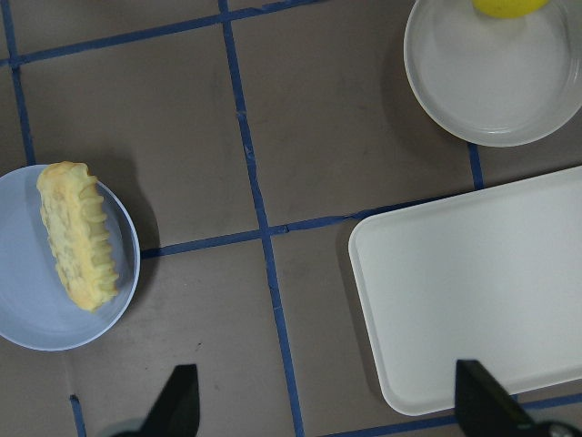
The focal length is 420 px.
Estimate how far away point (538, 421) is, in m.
0.462
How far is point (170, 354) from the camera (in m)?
0.475
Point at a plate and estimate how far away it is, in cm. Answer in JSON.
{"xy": [35, 310], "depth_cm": 47.5}
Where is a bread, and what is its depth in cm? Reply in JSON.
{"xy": [80, 235], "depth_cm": 41.2}
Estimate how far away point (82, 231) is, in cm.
41.1
